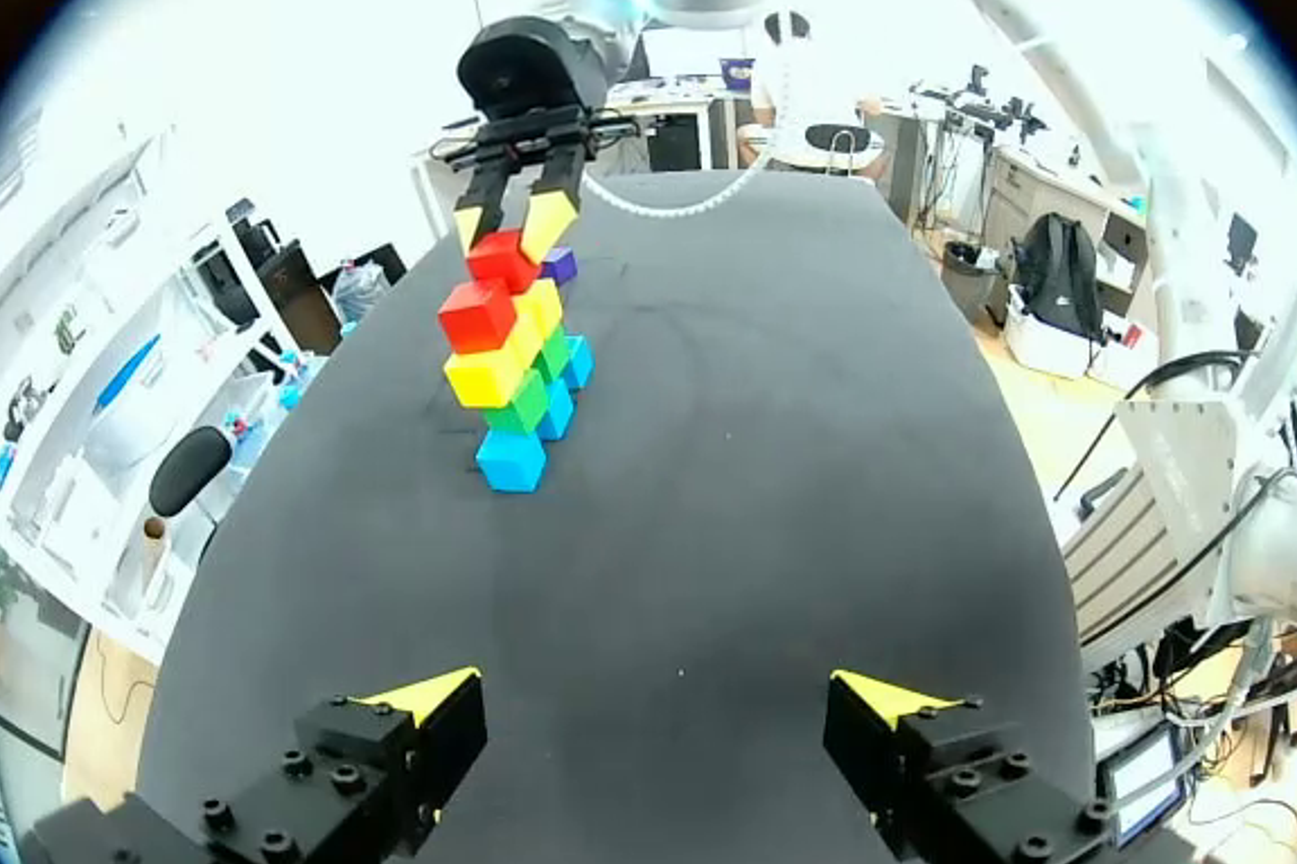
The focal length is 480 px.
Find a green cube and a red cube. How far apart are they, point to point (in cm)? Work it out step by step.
Green cube: pixel (524, 413), depth ≈ 26.8 cm
Red cube: pixel (479, 314), depth ≈ 21.8 cm
Difference across the image ≈ 4.6 cm
Depth difference = 26.8 − 21.8 = 5.0 cm
Distance = √(difference across the image² + depth difference²) = √(4.6² + 5.0²) = 6.8 cm
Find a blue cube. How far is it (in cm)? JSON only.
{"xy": [508, 459], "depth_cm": 27.0}
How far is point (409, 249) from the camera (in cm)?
237.9
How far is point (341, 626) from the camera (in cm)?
24.9
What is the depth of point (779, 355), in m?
0.345
